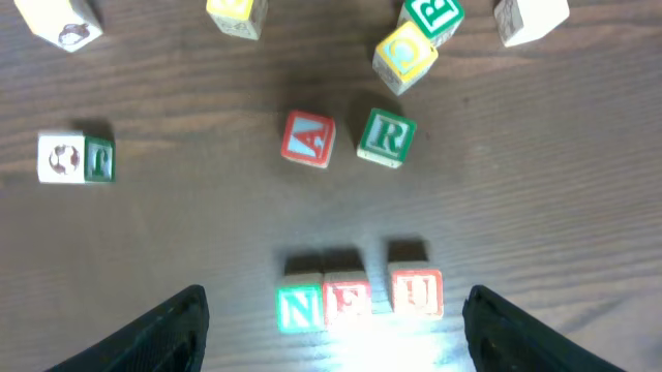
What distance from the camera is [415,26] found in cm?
21.2

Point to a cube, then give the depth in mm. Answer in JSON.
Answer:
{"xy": [308, 138], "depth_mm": 215}

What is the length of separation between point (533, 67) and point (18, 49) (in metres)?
0.38

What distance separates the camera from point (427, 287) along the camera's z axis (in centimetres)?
21.1

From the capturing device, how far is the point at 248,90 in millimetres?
247

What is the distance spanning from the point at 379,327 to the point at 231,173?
0.507ft

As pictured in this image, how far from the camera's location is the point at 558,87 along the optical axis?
240mm

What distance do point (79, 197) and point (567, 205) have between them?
35.8 cm

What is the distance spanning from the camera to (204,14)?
9.80 inches

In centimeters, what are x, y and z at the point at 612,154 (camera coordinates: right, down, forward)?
(20.1, -2.3, 23.8)

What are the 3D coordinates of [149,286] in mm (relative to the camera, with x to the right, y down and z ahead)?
(-135, 74, 245)

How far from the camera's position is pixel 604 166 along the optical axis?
9.39 inches

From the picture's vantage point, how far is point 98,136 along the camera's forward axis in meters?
0.25

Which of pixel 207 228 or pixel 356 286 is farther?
pixel 207 228

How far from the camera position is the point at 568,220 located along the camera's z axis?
9.39 inches

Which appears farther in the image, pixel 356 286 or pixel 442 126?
pixel 442 126

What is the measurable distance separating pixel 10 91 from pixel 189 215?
167 millimetres

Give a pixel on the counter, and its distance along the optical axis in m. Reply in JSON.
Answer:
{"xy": [538, 207], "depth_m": 0.239}
